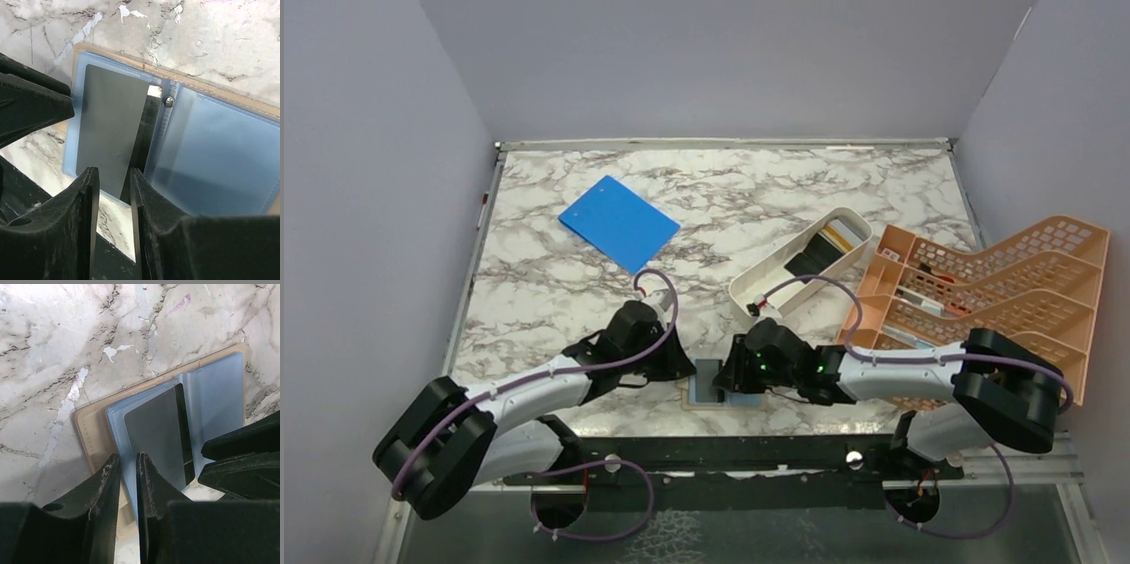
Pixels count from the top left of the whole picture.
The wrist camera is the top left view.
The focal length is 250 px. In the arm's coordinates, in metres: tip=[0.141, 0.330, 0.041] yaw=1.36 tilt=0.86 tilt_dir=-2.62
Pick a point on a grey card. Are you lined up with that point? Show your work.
Grey card: at (107, 122)
Where the gripper would land if lowered straight down: (132, 164)
Gap right in the image ≈ -0.020 m
Gap up in the image ≈ 0.025 m
Image right, in the arm's axes = (cos(yaw), sin(yaw)) = (cos(1.36), sin(1.36)) = (0.209, 0.978)
Image up, in the arm's axes = (-sin(yaw), cos(yaw)) = (-0.978, 0.209)
Move = gap right × image right + gap up × image up = -0.020 × (0.209, 0.978) + 0.025 × (-0.978, 0.209) = (-0.029, -0.014) m
New position = tip + move = (0.141, 0.330) + (-0.029, -0.014) = (0.112, 0.316) m
Length of the move = √((-0.029)² + (-0.014)²) = 0.032 m
Lined up (within 0.02 m)? 0.032 ≥ 0.02, so no
